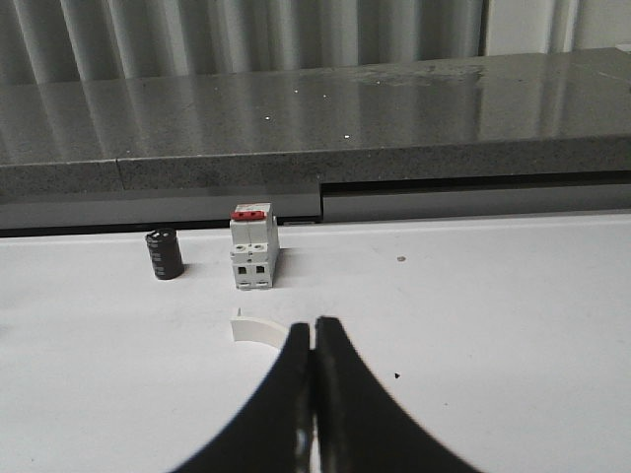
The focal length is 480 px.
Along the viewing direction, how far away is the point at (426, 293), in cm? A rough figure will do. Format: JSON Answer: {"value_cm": 45}
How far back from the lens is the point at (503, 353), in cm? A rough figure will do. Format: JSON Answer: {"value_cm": 37}
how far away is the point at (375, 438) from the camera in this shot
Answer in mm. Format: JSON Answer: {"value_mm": 68}
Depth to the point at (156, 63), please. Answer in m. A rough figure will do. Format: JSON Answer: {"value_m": 1.10}
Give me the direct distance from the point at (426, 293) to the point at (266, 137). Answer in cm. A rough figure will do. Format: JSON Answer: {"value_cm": 27}
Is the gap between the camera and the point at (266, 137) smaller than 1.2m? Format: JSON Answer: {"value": true}
